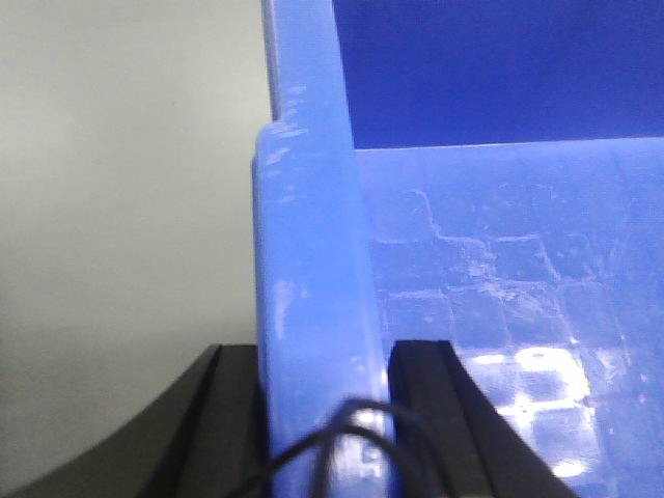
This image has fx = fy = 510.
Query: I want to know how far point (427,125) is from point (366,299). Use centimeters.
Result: 21.6 cm
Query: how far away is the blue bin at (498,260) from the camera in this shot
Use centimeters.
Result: 29.1 cm or so.
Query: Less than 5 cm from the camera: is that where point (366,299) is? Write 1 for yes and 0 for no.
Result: 0
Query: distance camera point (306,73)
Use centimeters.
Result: I'd say 11.2 cm.
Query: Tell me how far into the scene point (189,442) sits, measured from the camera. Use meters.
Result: Estimated at 0.080 m.
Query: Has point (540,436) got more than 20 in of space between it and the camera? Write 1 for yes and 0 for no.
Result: 0
